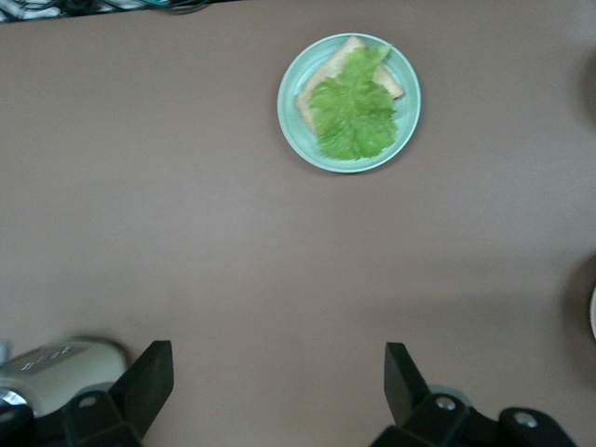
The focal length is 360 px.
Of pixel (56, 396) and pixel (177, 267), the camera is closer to pixel (56, 396).
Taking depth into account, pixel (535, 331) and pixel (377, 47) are 17.7 inches apart.
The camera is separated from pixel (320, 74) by 20.1 inches.
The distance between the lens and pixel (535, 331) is 19.6 inches.
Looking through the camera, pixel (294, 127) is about 20.3 inches away.
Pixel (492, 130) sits 19.8 inches from the camera.
